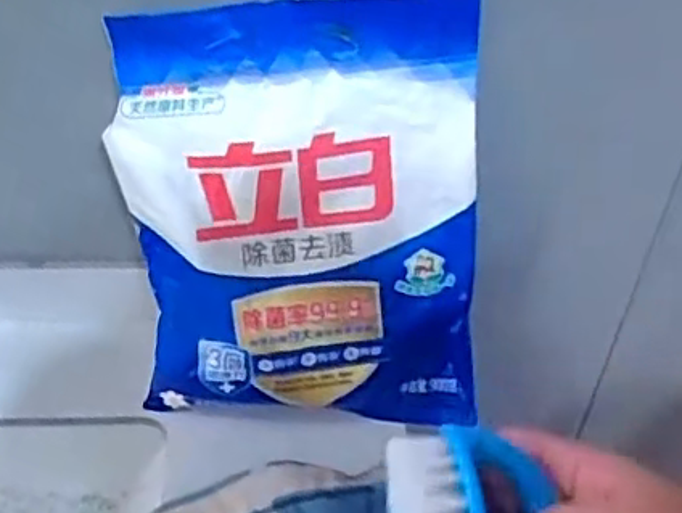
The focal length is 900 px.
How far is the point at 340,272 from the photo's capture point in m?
0.628

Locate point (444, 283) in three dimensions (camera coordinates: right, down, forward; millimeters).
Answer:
(73, 19, 643)

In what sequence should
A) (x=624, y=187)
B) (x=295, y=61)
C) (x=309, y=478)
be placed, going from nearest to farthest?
1. (x=295, y=61)
2. (x=309, y=478)
3. (x=624, y=187)

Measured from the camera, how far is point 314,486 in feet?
2.049

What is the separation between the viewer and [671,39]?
646 mm

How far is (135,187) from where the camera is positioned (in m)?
0.600

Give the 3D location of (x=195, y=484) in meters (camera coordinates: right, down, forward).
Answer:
(-0.115, 0.178, 0.709)

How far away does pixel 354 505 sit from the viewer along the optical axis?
62.3 cm

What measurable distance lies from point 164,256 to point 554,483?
1.044 ft

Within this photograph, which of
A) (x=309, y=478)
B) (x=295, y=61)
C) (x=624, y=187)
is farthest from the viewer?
(x=624, y=187)

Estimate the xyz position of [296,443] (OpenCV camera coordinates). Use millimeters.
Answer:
(-35, 142, 695)

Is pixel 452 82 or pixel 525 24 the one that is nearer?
pixel 452 82

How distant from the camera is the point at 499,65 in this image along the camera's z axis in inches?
27.30

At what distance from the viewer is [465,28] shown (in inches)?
21.95

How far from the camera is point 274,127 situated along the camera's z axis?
580 millimetres

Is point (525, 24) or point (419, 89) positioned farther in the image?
point (525, 24)

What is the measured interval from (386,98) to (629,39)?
198 millimetres

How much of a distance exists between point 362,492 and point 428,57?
299 millimetres

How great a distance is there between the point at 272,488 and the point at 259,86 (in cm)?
27.1

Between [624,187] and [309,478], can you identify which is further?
[624,187]

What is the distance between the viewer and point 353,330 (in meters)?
0.640

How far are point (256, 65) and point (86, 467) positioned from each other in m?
0.353

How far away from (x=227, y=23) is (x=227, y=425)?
1.006ft
